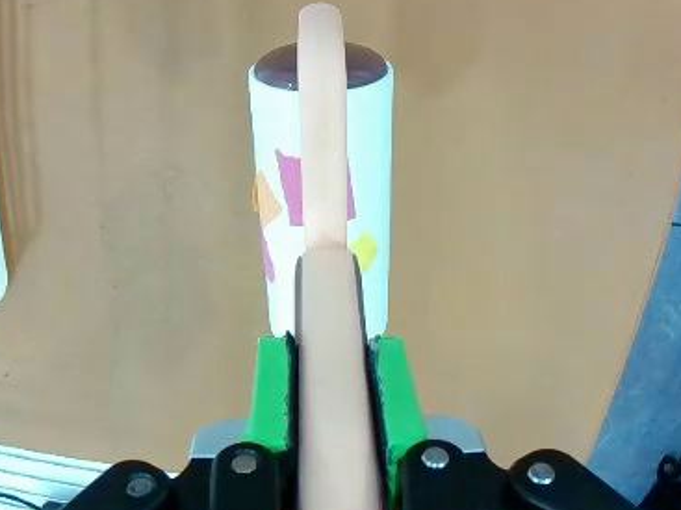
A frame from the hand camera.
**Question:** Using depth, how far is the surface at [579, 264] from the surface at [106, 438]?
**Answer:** 0.359 metres

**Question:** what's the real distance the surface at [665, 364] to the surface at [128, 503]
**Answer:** 1.556 metres

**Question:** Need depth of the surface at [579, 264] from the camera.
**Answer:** 0.395 metres

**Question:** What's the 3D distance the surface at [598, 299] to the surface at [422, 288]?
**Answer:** 0.114 metres

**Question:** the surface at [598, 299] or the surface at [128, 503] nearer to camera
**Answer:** the surface at [128, 503]

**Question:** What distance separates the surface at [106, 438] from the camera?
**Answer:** 0.476 metres

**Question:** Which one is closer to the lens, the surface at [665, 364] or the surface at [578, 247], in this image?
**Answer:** the surface at [578, 247]

